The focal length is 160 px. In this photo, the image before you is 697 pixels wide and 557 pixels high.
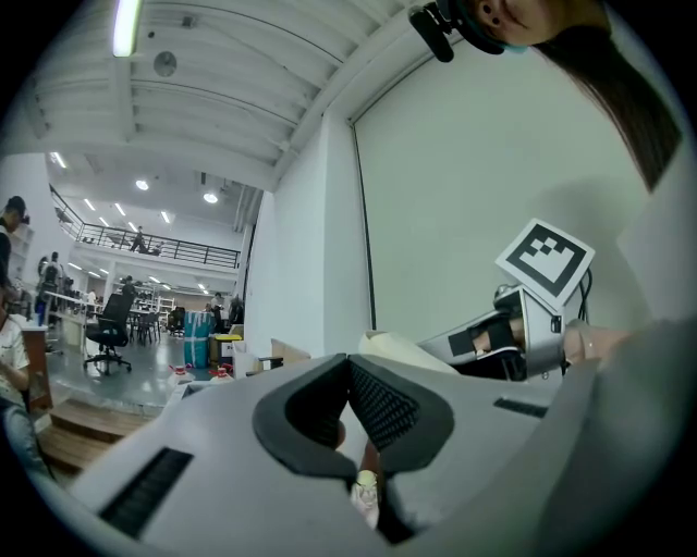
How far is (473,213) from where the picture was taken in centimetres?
43.0

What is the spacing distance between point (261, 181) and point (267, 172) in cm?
14.4

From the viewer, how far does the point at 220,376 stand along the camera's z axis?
3.187ft

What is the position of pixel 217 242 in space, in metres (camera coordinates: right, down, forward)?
(-5.252, -1.353, 5.520)

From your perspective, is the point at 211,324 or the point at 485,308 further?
the point at 211,324

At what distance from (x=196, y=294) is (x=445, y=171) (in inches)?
299.51

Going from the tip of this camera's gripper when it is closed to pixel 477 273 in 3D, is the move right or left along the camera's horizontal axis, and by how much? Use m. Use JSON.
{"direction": "right", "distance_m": 0.372}

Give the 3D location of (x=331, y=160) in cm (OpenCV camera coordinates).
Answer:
(-8.8, -62.8, 78.2)

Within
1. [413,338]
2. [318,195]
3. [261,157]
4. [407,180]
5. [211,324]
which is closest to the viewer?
[413,338]

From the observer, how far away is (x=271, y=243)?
151.7 centimetres

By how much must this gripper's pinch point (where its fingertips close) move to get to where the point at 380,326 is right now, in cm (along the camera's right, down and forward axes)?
(12.6, 15.7, 53.6)

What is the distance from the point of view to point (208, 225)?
5323 millimetres

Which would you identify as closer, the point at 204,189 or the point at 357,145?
the point at 357,145

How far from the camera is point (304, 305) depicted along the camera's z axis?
0.727m

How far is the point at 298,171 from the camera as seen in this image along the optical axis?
1.297 meters

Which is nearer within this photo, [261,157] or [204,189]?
[261,157]

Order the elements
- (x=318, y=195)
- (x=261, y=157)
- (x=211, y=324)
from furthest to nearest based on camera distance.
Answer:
1. (x=211, y=324)
2. (x=261, y=157)
3. (x=318, y=195)

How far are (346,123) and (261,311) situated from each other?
1807mm

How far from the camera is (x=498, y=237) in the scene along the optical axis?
0.368m

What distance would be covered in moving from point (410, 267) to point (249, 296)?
2265mm

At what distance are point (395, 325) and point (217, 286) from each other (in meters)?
7.187

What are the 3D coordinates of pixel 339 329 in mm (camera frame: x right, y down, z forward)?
(-32, 198, 588)

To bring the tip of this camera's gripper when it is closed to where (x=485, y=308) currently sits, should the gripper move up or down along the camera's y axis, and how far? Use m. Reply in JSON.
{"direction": "down", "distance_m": 0.039}

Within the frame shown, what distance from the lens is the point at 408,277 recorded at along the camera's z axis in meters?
0.585

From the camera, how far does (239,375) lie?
1246 millimetres

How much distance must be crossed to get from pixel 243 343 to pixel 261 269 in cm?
131.4

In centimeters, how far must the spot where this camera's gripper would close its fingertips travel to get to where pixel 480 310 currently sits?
46.1
